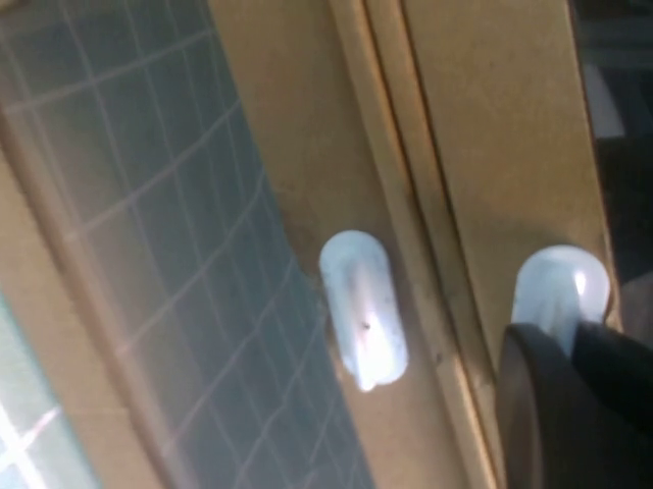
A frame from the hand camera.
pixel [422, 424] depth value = 15.2 cm
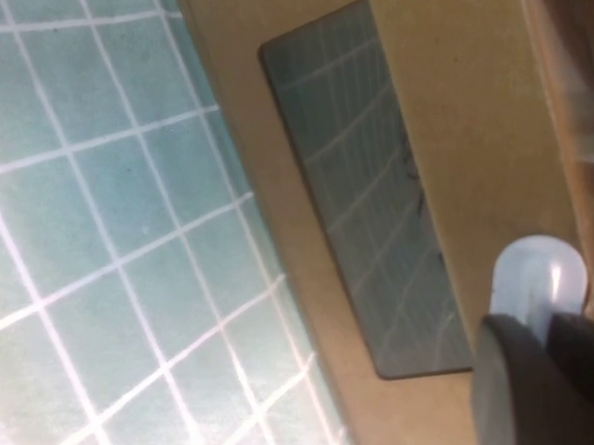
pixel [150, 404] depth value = 25.5 cm
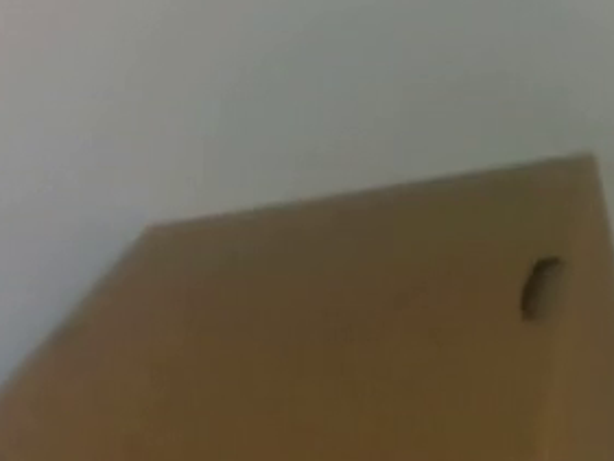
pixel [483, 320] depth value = 54.1 cm
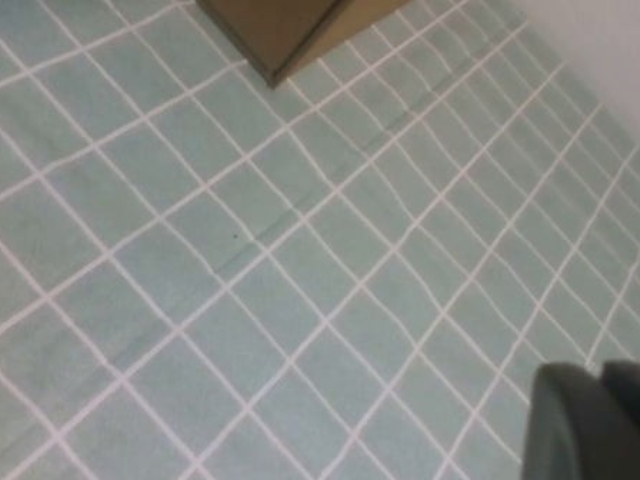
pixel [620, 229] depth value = 68.8 cm
